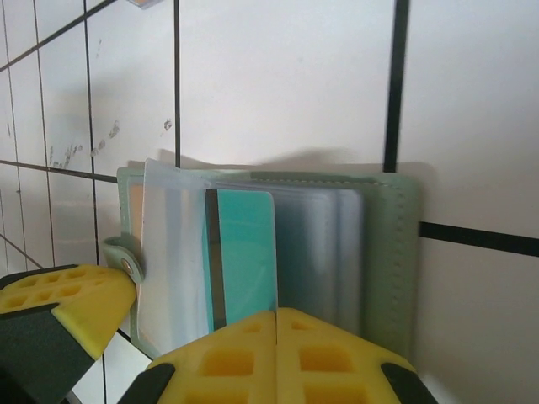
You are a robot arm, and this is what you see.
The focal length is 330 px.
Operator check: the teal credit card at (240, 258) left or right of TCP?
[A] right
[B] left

B

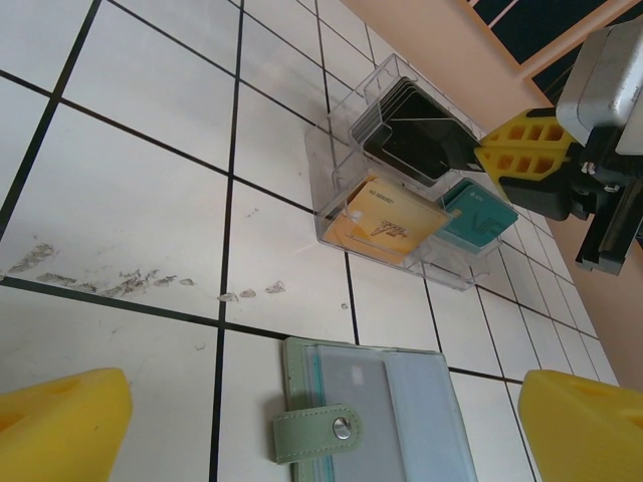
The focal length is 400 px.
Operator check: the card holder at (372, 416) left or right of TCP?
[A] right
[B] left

A

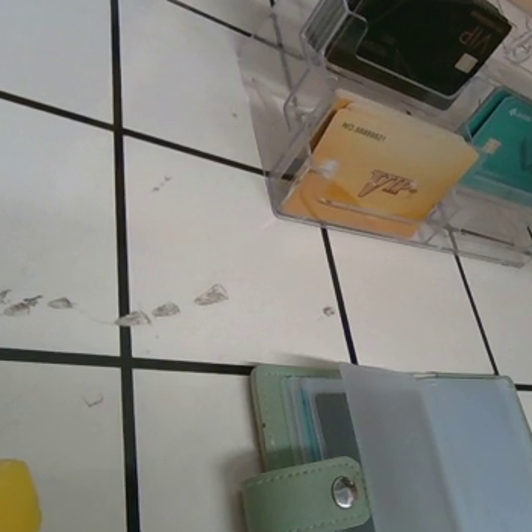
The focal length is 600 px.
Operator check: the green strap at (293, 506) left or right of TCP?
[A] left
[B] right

A

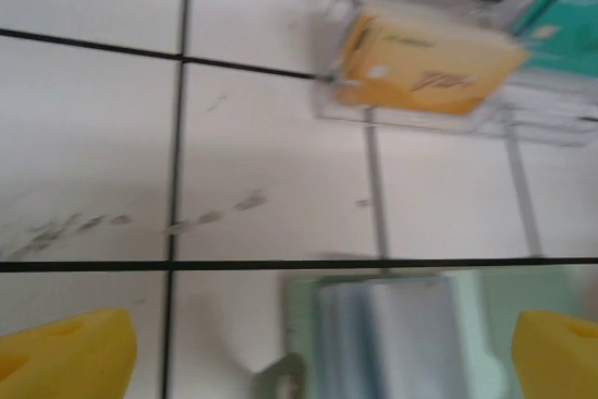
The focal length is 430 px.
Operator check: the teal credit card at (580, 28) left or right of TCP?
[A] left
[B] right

B

